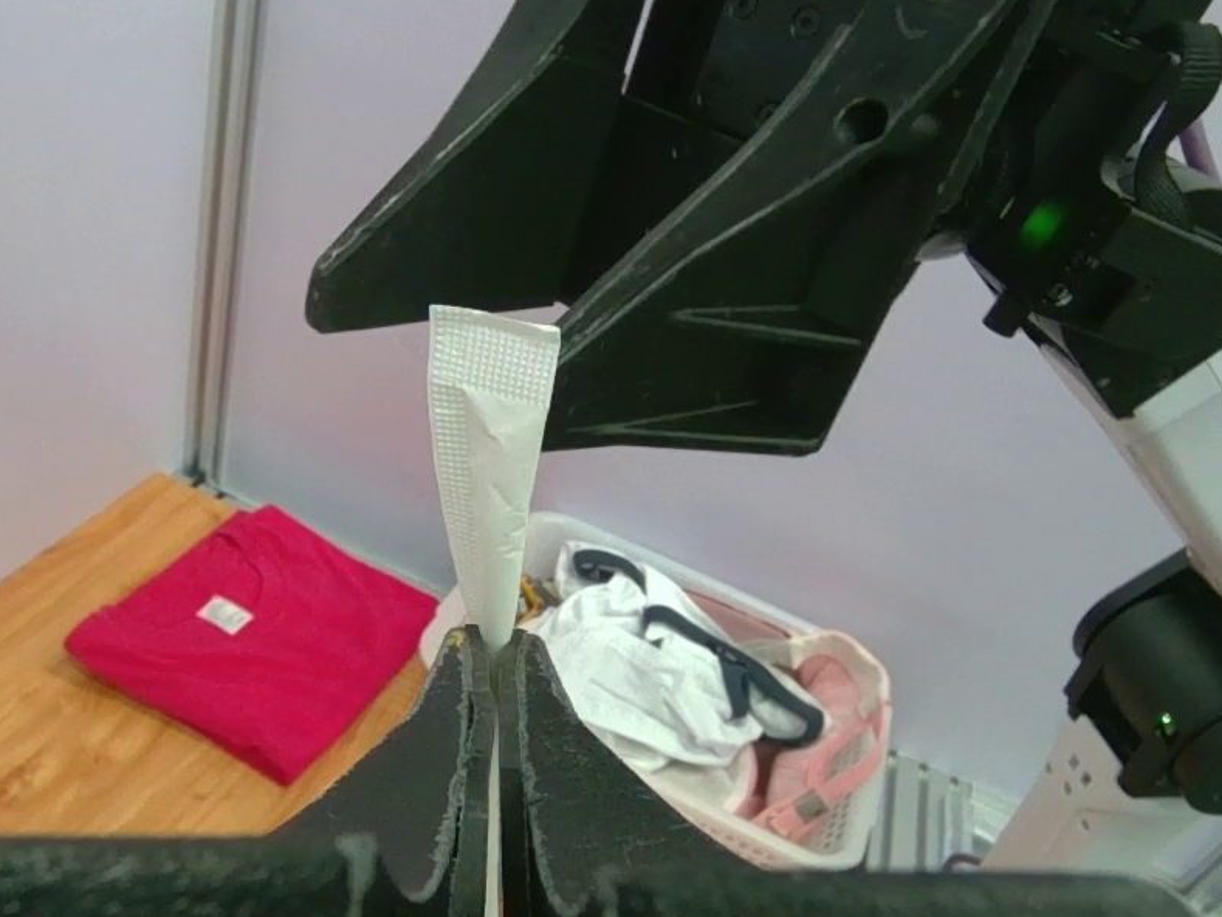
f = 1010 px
Planning a pinch grasp on the red cloth near <264, 635>: how wide is it? (Unit: cm) Probably around 21.9 cm.
